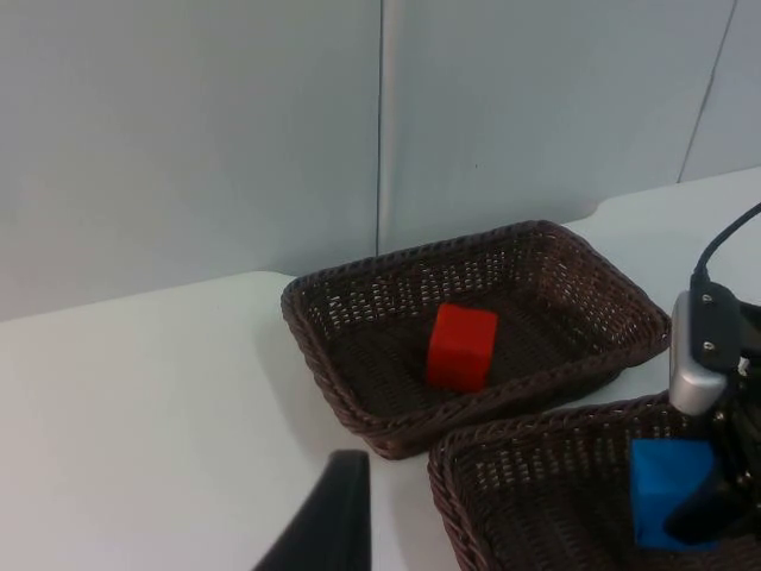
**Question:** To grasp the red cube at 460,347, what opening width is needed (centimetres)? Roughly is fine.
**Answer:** 5 cm.

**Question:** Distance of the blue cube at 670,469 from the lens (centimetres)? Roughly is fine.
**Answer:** 46 cm.

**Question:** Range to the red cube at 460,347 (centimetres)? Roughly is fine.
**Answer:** 56 cm.

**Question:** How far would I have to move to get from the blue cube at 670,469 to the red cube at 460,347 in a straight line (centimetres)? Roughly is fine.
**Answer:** 17 cm.

